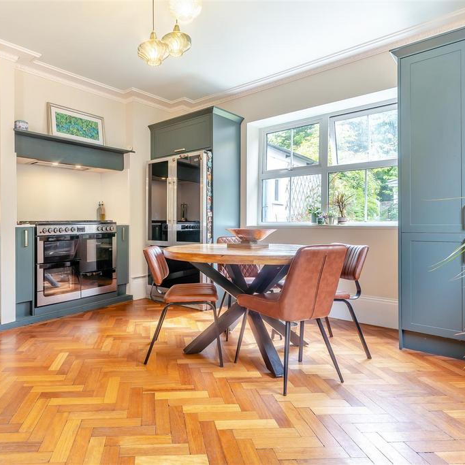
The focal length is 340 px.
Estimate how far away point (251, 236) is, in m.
2.62
